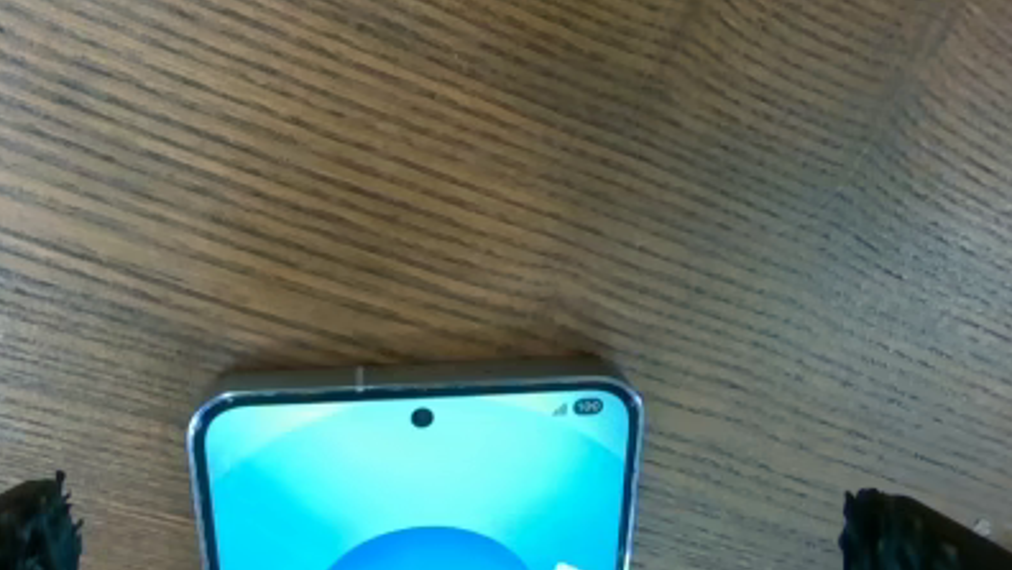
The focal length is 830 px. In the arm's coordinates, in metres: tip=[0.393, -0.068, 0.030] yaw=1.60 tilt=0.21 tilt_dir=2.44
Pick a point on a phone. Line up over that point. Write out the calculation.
Phone: at (415, 489)
Spot straight below the gripper: (439, 396)
Gap right in the image ~ -0.003 m
Gap up in the image ~ -0.016 m
Image right, in the arm's axes = (cos(yaw), sin(yaw)) = (cos(1.60), sin(1.60)) = (-0.029, 1.000)
Image up, in the arm's axes = (-sin(yaw), cos(yaw)) = (-1.000, -0.029)
Move = gap right * image right + gap up * image up = -0.003 * (-0.029, 1.000) + (-0.016) * (-1.000, -0.029) = (0.016, -0.003) m
Goal = tip + move = (0.393, -0.068) + (0.016, -0.003) = (0.409, -0.071) m
Distance to move = sqrt(0.016**2 + (-0.003)**2) = 0.016 m
Lined up to begin with (within 0.02 m)? 0.016 < 0.02, so yes
